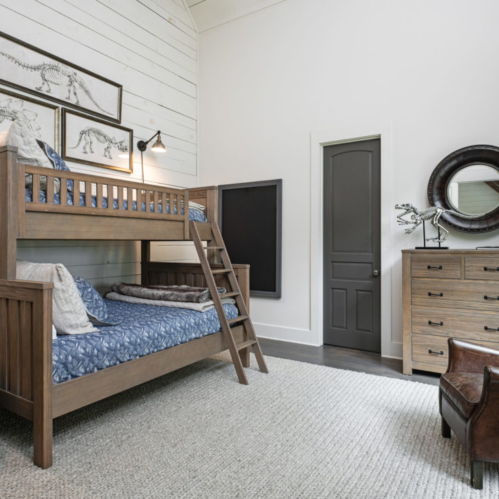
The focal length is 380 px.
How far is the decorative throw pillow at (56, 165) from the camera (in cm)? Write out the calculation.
Endpoints: (38, 140), (71, 191)
Physical size: about 40.6 cm
Size in pixels = sqrt((71 - 38)^2 + (191 - 140)^2) = 61 px
Depth = focal length * physical size / size in pixels = 380 * 40.6 / 61 = 252.9 cm
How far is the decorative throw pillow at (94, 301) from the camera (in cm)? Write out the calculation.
Endpoints: (78, 276), (106, 326)
Physical size: about 37.8 cm
Size in pixels = sqrt((106 - 78)^2 + (326 - 276)^2) = 57 px
Depth = focal length * physical size / size in pixels = 380 * 37.8 / 57 = 252.0 cm
